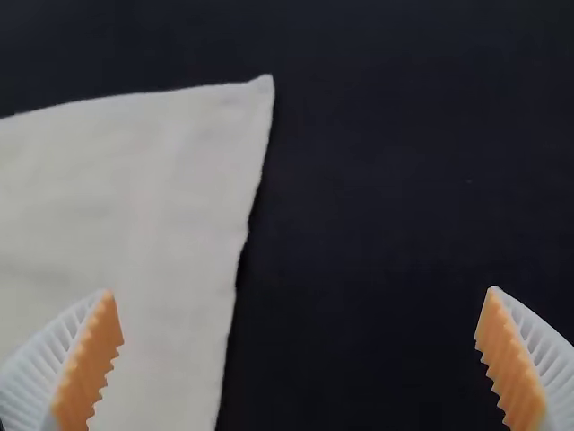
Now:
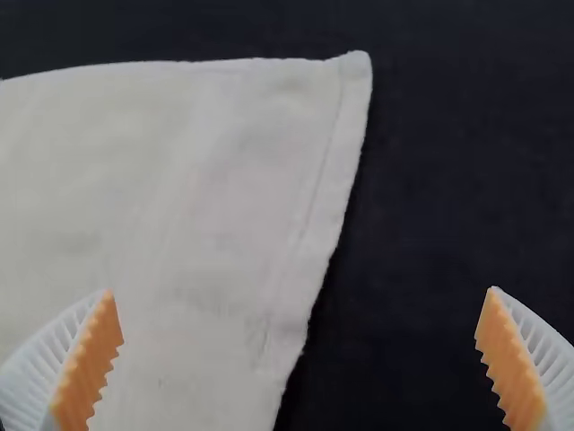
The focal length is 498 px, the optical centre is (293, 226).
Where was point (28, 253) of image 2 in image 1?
[59, 229]
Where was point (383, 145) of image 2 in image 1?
[283, 132]
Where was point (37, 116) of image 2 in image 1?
[48, 140]
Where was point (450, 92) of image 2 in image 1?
[326, 94]
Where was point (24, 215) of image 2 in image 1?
[52, 206]
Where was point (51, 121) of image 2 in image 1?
[60, 143]
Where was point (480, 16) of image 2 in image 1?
[351, 37]
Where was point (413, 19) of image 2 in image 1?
[304, 47]
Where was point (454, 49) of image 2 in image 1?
[330, 64]
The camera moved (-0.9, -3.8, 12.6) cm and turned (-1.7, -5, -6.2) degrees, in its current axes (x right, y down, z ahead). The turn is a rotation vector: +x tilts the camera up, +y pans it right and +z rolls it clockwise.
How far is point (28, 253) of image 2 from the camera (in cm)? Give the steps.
Same point in image 1: (59, 229)
Lens distortion: too large to triangulate
Estimated depth ≈ 21.6 cm
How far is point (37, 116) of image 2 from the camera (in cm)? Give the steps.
Same point in image 1: (48, 140)
Lens distortion: too large to triangulate
Estimated depth ≈ 27.4 cm
